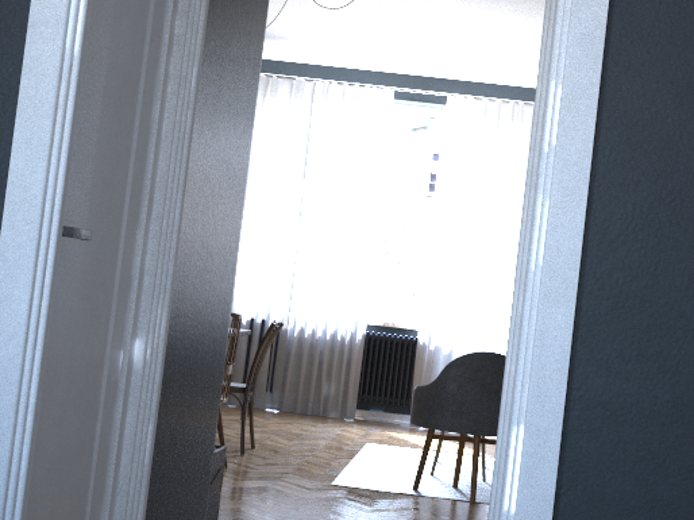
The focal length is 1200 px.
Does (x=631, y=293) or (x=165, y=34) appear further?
(x=165, y=34)

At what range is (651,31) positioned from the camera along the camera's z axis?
240 cm

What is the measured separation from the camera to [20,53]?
8.35 feet

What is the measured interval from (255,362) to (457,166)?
3297 millimetres

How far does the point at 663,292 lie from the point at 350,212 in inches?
301

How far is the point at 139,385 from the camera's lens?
11.2 ft

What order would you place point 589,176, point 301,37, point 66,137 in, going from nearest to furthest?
point 589,176 < point 66,137 < point 301,37

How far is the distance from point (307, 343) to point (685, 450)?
769cm

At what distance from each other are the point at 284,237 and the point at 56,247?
7.58 meters

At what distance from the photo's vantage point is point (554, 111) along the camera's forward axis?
7.86ft

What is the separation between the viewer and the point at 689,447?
2.35 m

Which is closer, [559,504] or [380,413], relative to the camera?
[559,504]

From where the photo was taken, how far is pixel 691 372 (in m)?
2.36

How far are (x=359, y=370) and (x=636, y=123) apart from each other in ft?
25.2

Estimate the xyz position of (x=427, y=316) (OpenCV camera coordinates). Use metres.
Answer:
(0.67, 0.47, 9.90)

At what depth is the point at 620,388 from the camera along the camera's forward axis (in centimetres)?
237

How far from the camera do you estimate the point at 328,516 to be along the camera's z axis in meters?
5.57

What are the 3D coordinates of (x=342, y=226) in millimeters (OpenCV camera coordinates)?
(-34, -281, 9996)

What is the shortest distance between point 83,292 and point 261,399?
7.08 m

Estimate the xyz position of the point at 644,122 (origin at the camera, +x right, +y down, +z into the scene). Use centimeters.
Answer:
(60, -28, 239)

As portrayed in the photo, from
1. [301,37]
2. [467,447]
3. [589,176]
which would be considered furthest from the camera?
[301,37]

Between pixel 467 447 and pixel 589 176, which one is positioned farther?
pixel 467 447

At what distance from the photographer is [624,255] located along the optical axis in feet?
7.81
